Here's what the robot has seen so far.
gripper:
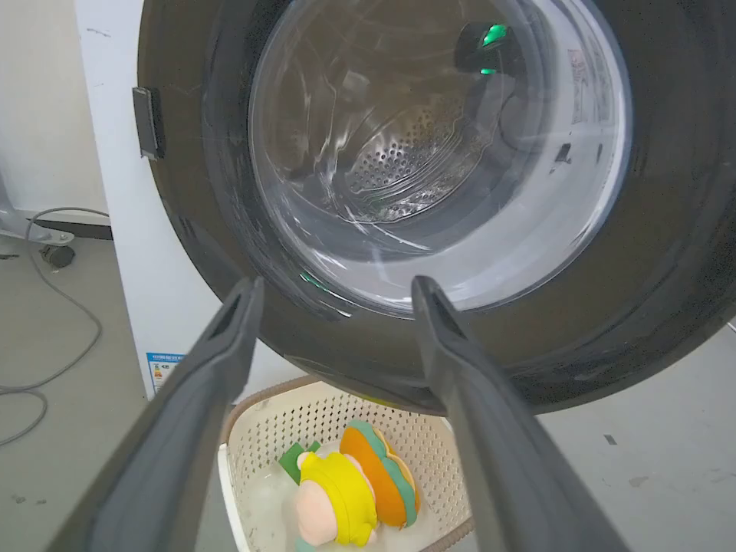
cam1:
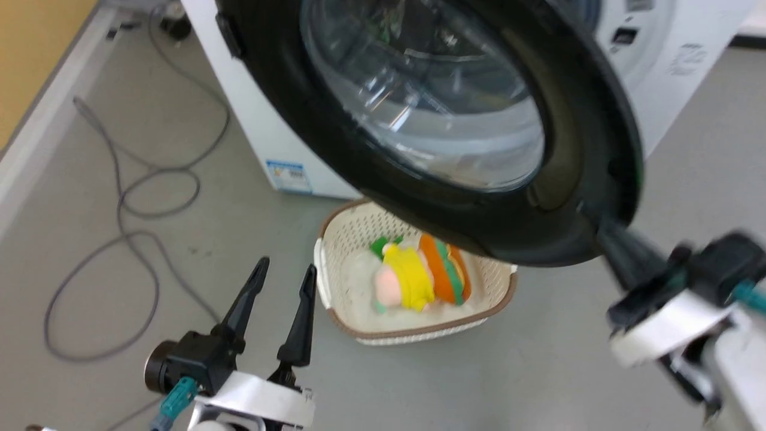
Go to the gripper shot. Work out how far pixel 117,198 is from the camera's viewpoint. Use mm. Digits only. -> 387
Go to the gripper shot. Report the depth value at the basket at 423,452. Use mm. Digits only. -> 563
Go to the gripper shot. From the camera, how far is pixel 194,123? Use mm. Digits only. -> 332
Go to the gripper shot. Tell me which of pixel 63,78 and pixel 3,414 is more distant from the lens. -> pixel 63,78
